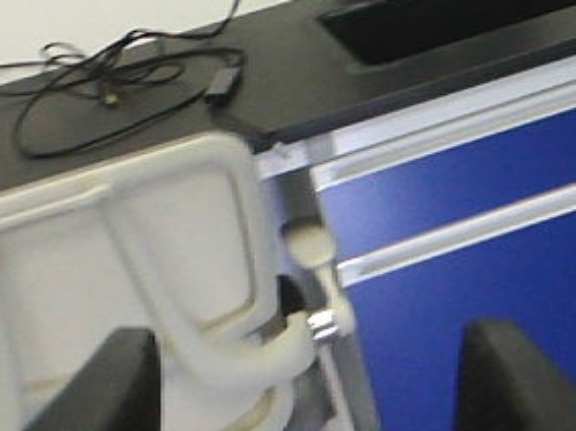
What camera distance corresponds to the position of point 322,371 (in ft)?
4.445

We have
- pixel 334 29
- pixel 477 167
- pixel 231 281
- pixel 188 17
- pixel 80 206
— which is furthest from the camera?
pixel 188 17

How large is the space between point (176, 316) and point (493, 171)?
50.5cm

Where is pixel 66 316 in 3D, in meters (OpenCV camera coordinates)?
(-0.237, 0.107, 1.099)

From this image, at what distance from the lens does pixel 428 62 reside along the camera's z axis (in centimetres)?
137.0

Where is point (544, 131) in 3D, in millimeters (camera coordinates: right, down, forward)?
(348, -115, 1356)

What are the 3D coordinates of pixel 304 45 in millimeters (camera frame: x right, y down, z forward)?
(26, -276, 1619)

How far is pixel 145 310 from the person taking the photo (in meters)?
1.109

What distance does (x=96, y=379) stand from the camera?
10.3 centimetres

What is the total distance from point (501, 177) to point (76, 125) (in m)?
0.636

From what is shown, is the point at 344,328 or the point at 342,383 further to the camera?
the point at 342,383

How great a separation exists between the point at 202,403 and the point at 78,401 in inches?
44.04

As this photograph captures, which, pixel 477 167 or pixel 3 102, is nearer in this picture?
pixel 477 167

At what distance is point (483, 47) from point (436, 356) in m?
0.444

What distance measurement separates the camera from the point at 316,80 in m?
1.424

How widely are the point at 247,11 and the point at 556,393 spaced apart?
1.913 meters

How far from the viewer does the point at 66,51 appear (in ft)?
6.282

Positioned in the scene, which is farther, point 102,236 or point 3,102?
point 3,102

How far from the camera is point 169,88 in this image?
1571 mm

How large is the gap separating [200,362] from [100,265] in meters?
0.161

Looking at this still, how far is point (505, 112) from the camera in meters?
1.336

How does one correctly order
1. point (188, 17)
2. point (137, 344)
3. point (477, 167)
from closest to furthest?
point (137, 344) → point (477, 167) → point (188, 17)

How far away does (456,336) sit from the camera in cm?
144.5
